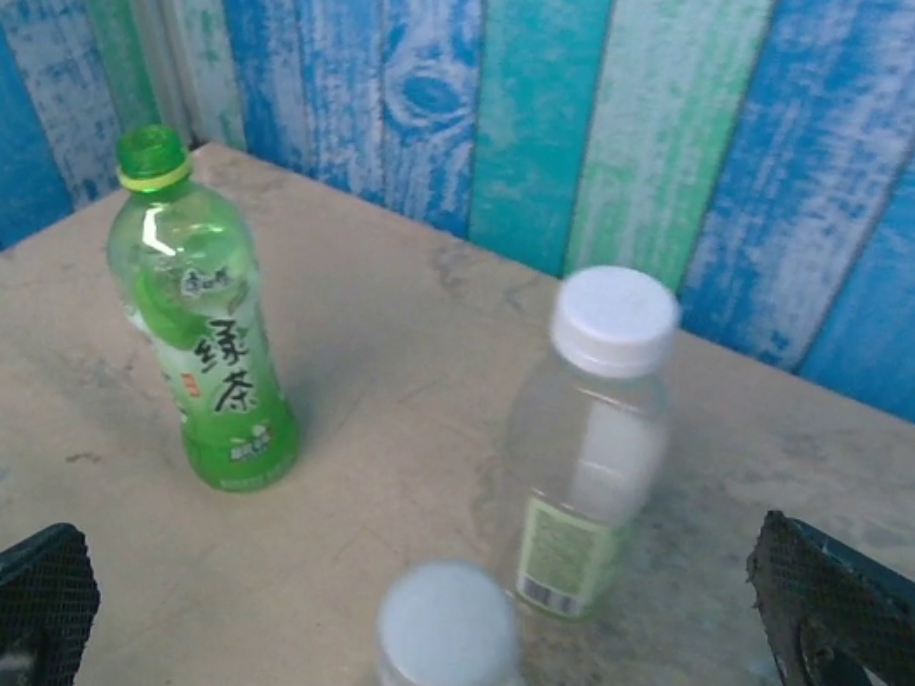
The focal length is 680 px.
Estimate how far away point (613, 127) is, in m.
0.477
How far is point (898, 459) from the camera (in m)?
0.417
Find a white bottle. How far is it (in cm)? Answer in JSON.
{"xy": [591, 412], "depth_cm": 23.4}
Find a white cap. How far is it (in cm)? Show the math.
Pixel: (613, 322)
Opposite edges: (556, 307), (672, 336)
Span in pixels = √((672 - 556)² + (336 - 307)²) = 120 px
True span ≈ 3.8 cm
Depth = focal length · true span / span in pixels = 680 · 3.8 / 120 = 21.5 cm
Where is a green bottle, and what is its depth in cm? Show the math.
Pixel: (181, 259)
Opposite edges: (142, 329), (258, 286)
Span in pixels = √((258 - 142)² + (329 - 286)²) = 124 px
True span ≈ 5.7 cm
Depth = focal length · true span / span in pixels = 680 · 5.7 / 124 = 31.3 cm
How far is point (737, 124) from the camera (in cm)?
42.6
